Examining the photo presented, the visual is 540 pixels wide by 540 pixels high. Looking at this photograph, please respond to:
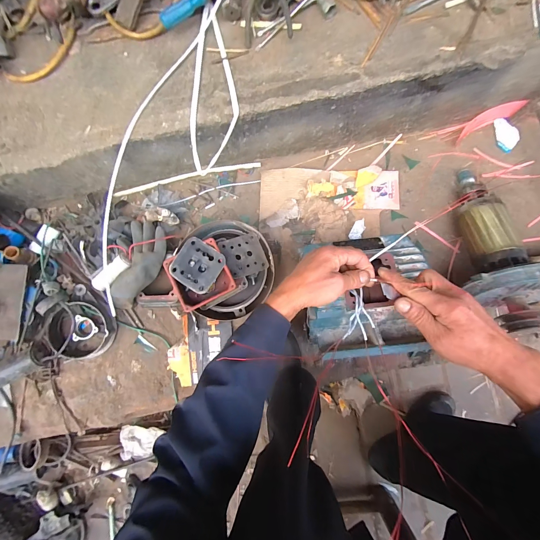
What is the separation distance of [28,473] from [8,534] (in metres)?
0.172

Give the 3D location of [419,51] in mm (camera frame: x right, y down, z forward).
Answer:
(263, -384, 485)

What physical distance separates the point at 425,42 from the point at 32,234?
88.7cm

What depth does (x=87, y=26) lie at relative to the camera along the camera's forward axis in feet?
1.674

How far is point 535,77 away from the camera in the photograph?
1.803 feet

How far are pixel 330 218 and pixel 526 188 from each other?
0.447 meters

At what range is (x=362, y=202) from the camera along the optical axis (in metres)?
0.626

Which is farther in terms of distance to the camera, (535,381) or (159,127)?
(159,127)

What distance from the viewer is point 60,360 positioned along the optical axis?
61.6cm

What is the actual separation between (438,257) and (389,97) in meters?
0.344

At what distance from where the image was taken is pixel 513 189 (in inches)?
24.71

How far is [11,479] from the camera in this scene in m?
0.688

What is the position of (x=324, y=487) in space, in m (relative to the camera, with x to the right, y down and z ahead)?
(0.067, 0.266, 0.334)

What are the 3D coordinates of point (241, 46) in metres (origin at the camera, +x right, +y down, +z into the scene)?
(-0.052, -0.403, 0.498)

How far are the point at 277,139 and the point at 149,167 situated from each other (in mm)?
282

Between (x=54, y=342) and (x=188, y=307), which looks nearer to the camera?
(x=188, y=307)

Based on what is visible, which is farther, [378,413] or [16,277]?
[378,413]

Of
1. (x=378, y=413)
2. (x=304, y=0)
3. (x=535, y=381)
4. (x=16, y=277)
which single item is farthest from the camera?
(x=378, y=413)

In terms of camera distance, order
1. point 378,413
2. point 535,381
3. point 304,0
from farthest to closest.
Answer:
point 378,413
point 304,0
point 535,381

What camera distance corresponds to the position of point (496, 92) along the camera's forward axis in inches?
22.69

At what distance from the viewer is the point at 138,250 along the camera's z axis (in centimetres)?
58.1

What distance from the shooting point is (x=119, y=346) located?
2.056 feet

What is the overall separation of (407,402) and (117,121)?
0.936 m
